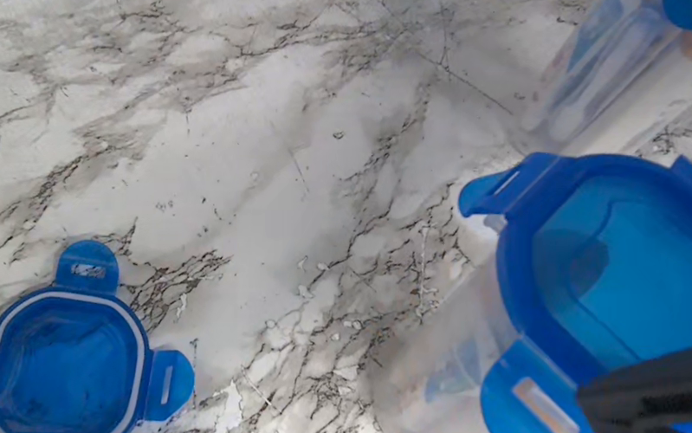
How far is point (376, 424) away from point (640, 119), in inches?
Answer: about 8.3 inches
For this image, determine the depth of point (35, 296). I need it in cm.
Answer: about 25.8 centimetres
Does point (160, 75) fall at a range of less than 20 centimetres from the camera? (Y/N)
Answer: N
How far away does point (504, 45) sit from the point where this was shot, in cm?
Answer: about 45.1 centimetres
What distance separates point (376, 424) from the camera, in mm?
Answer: about 294 millimetres
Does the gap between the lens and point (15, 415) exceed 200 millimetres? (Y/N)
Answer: Y
